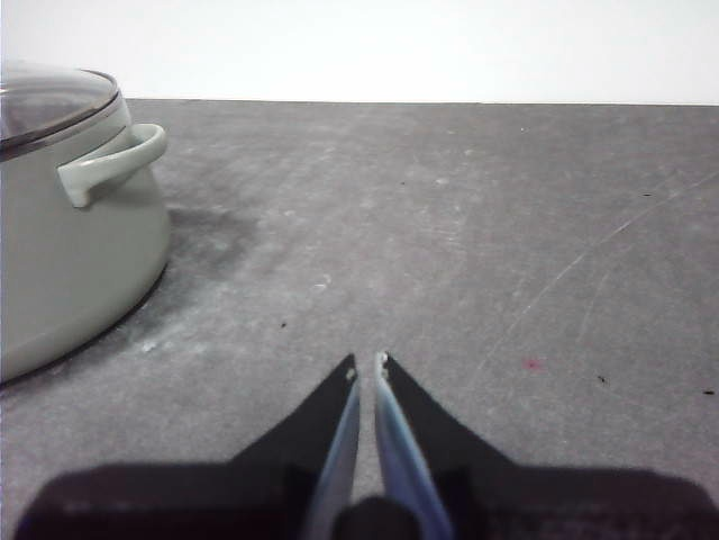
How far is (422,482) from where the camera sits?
7.5cm

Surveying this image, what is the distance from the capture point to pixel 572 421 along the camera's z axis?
258 millimetres

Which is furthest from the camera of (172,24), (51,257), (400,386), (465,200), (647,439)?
(172,24)

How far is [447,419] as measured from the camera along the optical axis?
0.095 m

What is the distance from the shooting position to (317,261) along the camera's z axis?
40.1cm

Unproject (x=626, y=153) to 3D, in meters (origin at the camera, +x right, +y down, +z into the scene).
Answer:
(0.272, -0.121, 0.537)

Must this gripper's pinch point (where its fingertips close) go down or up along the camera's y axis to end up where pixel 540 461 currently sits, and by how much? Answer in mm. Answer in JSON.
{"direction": "down", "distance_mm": 65}

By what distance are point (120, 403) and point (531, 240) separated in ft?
1.019

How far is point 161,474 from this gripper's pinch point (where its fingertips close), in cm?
8.2

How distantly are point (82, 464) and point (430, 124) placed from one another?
546mm

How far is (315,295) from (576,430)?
0.190m

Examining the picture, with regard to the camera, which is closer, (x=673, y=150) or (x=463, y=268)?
(x=463, y=268)

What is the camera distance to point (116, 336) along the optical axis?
33.9 cm

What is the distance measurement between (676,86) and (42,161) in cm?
70.8

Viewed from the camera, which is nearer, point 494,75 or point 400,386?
point 400,386

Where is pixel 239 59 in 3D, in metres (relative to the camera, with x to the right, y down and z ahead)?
(-0.202, -0.329, 0.800)

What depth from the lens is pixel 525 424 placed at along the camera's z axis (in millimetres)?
258

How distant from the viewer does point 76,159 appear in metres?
0.278

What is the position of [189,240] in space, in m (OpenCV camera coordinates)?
(-0.157, -0.025, 0.444)

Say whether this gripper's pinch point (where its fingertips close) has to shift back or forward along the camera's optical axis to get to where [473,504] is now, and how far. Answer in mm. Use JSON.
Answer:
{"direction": "back", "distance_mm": 81}

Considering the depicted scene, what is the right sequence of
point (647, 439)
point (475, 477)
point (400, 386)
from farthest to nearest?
point (647, 439), point (400, 386), point (475, 477)

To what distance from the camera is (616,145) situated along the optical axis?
1.829 feet

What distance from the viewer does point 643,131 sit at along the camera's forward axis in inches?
23.18

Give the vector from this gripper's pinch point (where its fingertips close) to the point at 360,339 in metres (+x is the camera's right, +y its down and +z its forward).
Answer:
(-0.005, 0.019, 0.186)

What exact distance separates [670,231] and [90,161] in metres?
0.408

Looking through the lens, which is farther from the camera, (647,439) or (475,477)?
(647,439)

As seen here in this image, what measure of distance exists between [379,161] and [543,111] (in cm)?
25.7
